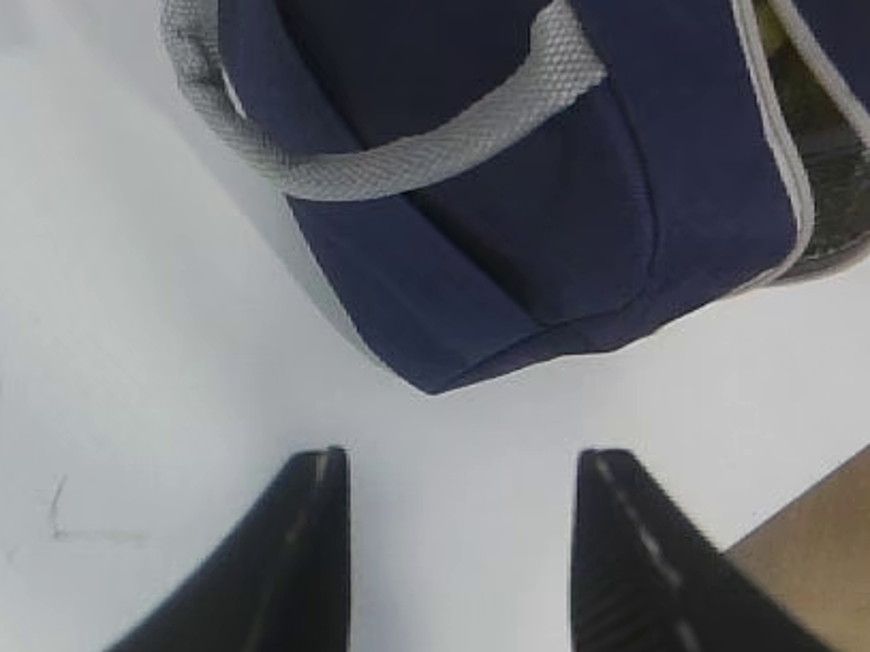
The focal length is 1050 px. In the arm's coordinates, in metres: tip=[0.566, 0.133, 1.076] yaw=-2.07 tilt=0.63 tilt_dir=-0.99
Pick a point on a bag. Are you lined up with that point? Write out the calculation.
Bag: at (712, 65)
Spot straight below the gripper: (198, 478)
Offset right in the picture ≈ 0.090 m
Offset up in the picture ≈ 0.099 m
Picture right, in the arm's axes = (cos(yaw), sin(yaw)) = (cos(-2.07), sin(-2.07)) = (-0.479, -0.878)
Picture up, in the arm's axes = (-sin(yaw), cos(yaw)) = (0.878, -0.479)
Move = offset right × picture right + offset up × picture up = 0.090 × (-0.479, -0.878) + 0.099 × (0.878, -0.479) = (0.044, -0.126) m
New position = tip + move = (0.566, 0.133) + (0.044, -0.126) = (0.610, 0.007) m
Length of the move = √(0.044² + (-0.126)²) = 0.133 m
Lined up (within 0.02 m)? 0.133 ≥ 0.02, so no
